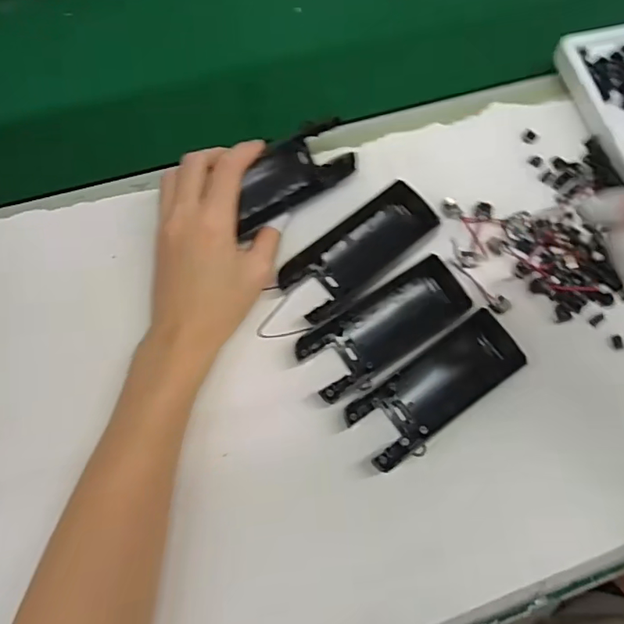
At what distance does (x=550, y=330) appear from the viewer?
1.149 feet

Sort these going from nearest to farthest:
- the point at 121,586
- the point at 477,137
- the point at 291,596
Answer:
1. the point at 121,586
2. the point at 291,596
3. the point at 477,137

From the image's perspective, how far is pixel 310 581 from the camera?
1.049 ft

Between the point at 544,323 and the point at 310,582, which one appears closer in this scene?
the point at 310,582

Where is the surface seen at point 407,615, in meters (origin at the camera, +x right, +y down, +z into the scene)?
(0.053, 0.162, 0.308)

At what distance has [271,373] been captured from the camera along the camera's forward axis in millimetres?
349

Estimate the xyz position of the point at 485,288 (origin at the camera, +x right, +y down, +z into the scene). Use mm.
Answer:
(117, -17, 357)

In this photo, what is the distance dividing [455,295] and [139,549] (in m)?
0.223

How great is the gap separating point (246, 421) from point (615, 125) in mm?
336

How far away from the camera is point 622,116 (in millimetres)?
379

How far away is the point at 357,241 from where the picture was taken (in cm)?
36.5

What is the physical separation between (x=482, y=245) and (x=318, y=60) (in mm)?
252

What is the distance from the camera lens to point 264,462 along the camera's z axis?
1.112 feet

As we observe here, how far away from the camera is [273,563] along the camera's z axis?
0.324 meters

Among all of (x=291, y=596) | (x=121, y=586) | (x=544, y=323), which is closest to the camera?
(x=121, y=586)

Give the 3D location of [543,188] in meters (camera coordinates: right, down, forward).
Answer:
(0.168, -0.090, 0.374)

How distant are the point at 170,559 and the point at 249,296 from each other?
0.151 m

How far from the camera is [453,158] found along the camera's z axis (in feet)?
1.255

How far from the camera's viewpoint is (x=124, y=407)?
31.6cm

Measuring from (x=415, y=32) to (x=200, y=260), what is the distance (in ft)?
1.035

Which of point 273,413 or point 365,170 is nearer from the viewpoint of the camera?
point 273,413

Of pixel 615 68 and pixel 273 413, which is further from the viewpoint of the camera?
pixel 615 68

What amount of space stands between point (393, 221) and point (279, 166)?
3.50 inches
